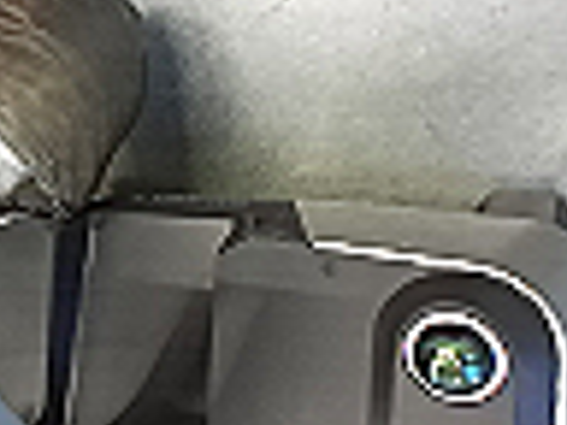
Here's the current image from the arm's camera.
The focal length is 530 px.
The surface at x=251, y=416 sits 15.5 inches from the camera.
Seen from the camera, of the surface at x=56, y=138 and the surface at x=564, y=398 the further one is the surface at x=56, y=138.
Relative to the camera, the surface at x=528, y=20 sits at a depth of 21.6 inches.
